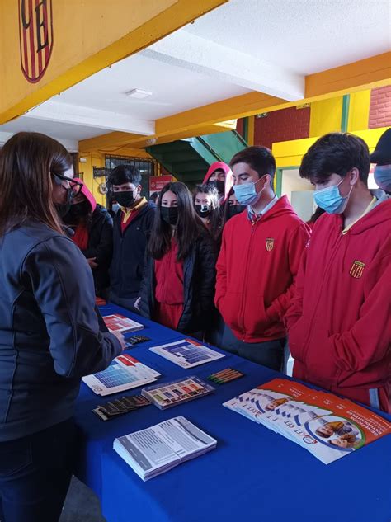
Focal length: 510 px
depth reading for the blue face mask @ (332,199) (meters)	1.6
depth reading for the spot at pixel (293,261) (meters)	1.9
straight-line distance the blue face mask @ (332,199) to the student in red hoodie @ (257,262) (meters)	0.4
